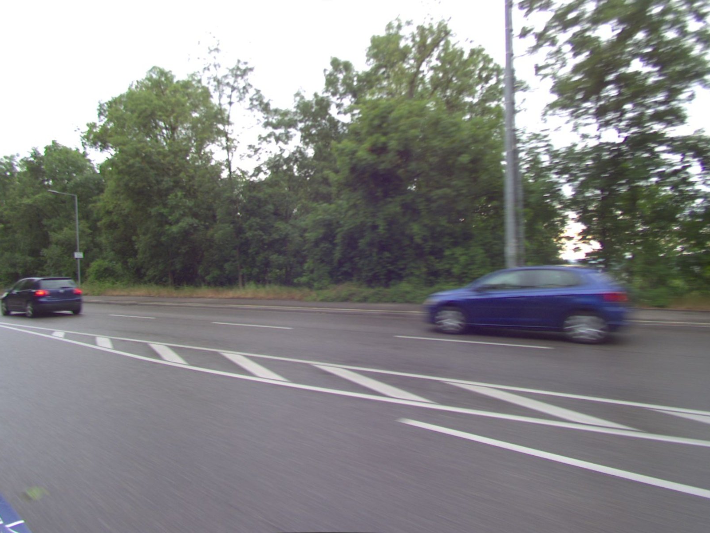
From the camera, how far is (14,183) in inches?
1800

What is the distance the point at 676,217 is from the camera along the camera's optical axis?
1318 cm

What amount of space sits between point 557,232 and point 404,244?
222 inches

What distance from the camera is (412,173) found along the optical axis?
16.4 m

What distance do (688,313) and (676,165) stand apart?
770cm

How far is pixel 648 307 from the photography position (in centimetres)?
777

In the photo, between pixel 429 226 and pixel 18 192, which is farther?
pixel 18 192

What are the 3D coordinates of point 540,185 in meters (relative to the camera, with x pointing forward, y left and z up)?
(15.59, -6.36, 2.70)

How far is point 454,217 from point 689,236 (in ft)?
26.0

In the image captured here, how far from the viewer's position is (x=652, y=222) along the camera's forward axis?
1396 cm

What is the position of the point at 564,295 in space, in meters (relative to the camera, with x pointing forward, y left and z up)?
(8.47, -3.87, -0.53)

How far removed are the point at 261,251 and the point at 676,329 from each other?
18.6 m

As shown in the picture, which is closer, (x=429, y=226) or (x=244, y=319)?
(x=244, y=319)

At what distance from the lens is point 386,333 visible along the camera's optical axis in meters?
10.1

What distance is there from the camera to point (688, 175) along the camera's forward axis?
13.7 meters

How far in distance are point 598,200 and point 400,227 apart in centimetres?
679

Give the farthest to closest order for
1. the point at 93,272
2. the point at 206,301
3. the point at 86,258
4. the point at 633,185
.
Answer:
the point at 86,258 → the point at 93,272 → the point at 206,301 → the point at 633,185

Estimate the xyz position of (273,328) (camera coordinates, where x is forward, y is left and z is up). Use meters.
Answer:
(11.31, 2.12, -1.56)

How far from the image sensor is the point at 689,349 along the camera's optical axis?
305 inches

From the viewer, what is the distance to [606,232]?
14331mm

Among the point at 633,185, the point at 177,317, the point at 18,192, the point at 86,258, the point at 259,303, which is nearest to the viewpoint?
the point at 633,185

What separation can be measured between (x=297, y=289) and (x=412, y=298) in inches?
354
